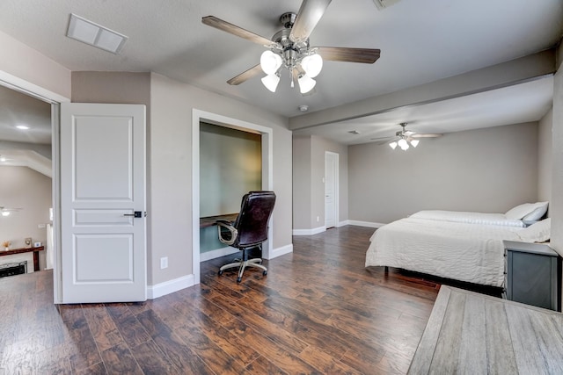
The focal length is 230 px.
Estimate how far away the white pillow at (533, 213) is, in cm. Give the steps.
Edge pixels: (546, 201), (528, 222)
Physical size ~ 40.5 cm
Size in pixels = sqrt((546 - 528)**2 + (222 - 201)**2) = 28 px
Distance from the camera = focal length * physical size / size in pixels = 230 * 40.5 / 28 = 332.7 cm
